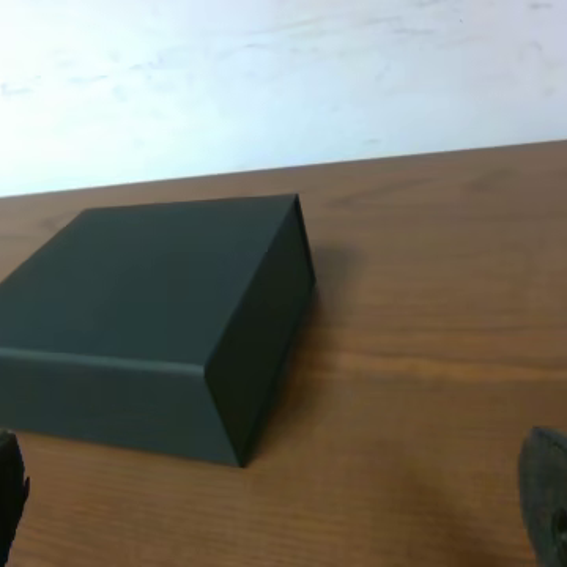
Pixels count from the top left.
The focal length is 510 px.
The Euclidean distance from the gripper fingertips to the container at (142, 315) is 216 millimetres.
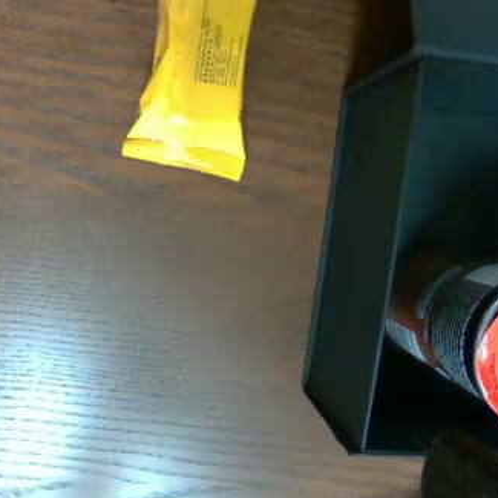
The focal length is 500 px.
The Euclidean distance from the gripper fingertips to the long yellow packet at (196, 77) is 205 millimetres.
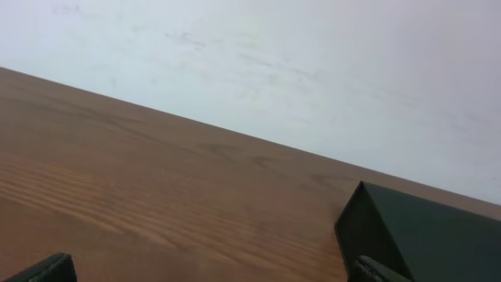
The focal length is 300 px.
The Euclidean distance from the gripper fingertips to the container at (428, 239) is 311 millimetres.
